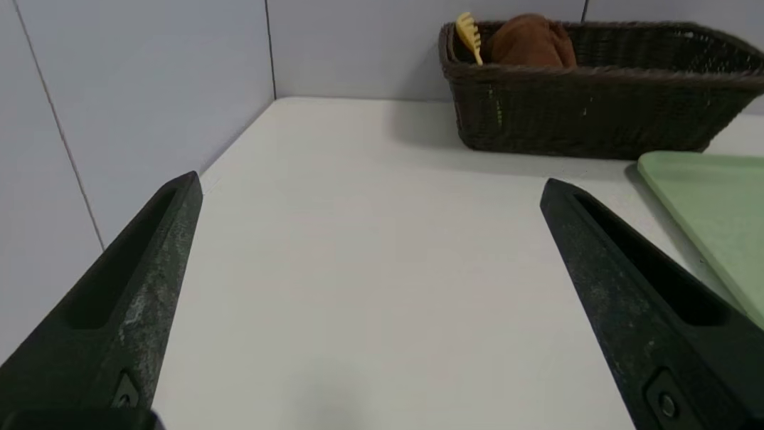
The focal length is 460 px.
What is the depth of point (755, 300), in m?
0.287
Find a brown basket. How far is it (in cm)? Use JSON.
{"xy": [666, 80], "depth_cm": 38.3}
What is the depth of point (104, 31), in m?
0.323
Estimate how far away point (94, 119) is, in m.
0.322
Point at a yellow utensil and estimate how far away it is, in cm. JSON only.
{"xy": [467, 30], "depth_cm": 54.0}
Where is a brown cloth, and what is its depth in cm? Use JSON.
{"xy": [530, 42], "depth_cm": 49.1}
